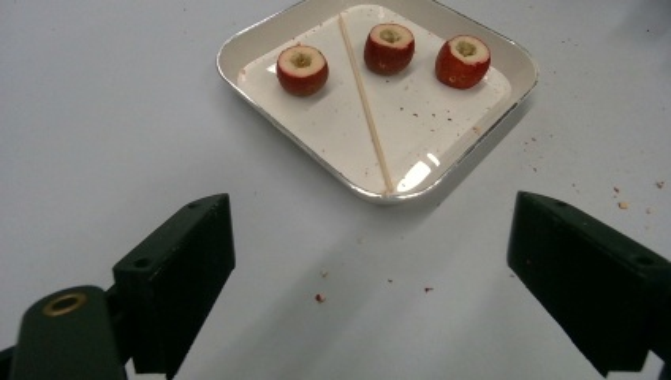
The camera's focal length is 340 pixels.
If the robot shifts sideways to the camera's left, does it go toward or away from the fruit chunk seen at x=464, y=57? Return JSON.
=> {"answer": "away from"}
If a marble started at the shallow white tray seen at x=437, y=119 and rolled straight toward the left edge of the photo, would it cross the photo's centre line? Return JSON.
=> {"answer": "yes"}
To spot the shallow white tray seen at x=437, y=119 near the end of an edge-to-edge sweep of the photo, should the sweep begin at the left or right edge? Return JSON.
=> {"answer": "left"}
